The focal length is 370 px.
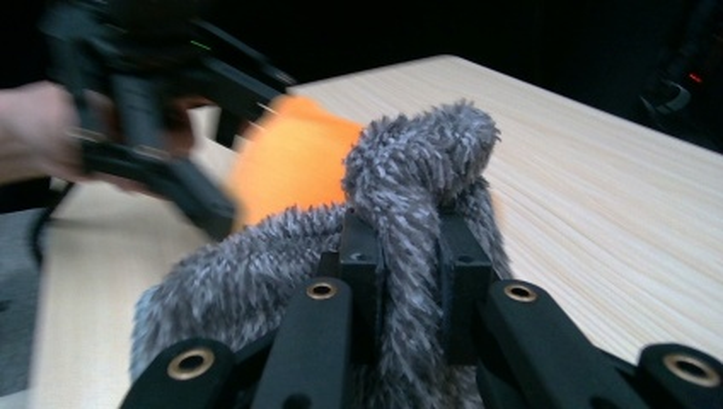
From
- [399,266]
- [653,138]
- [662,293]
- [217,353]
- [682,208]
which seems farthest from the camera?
[653,138]

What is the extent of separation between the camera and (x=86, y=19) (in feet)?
0.533

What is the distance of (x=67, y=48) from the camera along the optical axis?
150mm

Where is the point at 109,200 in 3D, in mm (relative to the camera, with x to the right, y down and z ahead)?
(-231, -4, 339)

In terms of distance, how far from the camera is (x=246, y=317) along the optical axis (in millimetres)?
81

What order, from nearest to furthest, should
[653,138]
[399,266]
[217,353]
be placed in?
[217,353]
[399,266]
[653,138]

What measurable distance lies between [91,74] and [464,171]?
0.159 m

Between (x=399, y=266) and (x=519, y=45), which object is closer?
(x=399, y=266)

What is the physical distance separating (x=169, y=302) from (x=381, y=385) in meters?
0.047

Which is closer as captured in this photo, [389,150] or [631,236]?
[389,150]

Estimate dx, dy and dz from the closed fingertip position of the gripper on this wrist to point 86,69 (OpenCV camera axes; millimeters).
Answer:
(-122, -62, 39)

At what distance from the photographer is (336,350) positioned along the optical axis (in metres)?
0.053

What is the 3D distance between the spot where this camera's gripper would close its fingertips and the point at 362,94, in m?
0.449

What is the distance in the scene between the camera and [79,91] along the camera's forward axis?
145 mm

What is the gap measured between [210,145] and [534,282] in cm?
35.2

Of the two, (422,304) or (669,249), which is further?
(669,249)

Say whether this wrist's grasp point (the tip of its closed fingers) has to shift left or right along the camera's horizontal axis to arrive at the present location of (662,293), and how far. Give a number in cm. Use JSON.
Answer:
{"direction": "right", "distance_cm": 19.3}

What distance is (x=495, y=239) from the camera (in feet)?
0.316

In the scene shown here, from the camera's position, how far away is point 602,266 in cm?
26.6

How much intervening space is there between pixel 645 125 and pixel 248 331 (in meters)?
1.848

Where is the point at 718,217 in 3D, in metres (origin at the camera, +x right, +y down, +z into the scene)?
(0.298, 0.011, 0.308)

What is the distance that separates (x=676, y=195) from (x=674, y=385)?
0.376m

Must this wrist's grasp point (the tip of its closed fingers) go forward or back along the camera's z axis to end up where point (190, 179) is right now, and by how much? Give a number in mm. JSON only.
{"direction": "forward", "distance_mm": 33}

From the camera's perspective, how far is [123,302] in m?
0.247

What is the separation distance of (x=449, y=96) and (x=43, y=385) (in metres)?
0.506

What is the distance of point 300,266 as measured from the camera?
0.281 feet

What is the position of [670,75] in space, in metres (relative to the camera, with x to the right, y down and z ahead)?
(1.206, -0.501, 1.432)
